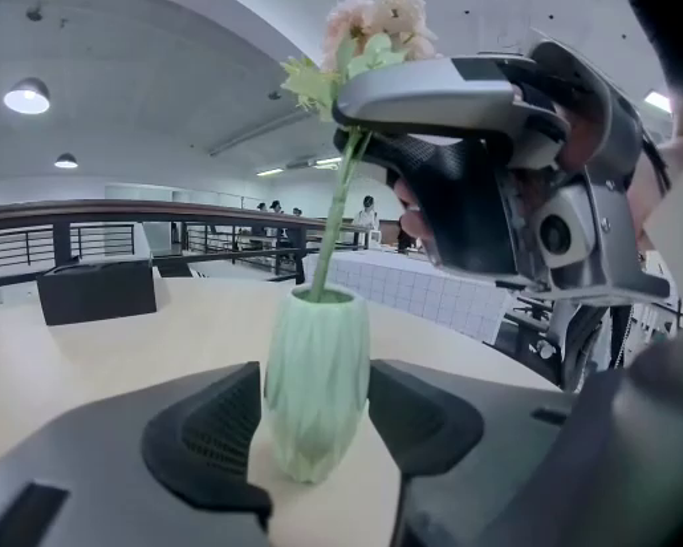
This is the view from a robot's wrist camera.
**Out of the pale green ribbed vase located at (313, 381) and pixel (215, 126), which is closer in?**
The pale green ribbed vase located at (313, 381).

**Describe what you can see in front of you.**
A gripper's dark jaws are on either side of a pale green vase on a light-coloured tabletop, while a second gripper device at the upper right holds the stem of a pink flower that stands in the vase. A black box-like object sits on the table to the left. Behind the table are dark railings, a few people in the distance and a white room with ceiling lights.

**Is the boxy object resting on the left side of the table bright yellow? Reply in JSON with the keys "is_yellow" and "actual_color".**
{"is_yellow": false, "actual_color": "black"}

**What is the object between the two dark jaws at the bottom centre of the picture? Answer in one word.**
Vase

